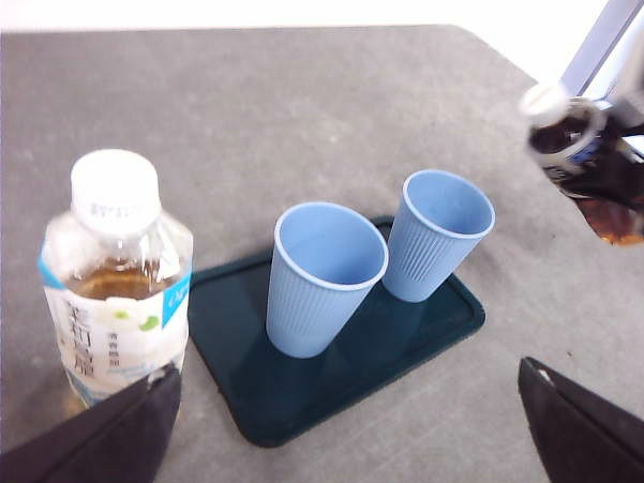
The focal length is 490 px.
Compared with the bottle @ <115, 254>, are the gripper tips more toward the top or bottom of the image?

bottom

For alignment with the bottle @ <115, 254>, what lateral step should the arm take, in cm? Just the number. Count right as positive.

-9.7

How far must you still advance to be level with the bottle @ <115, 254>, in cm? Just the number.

8.2

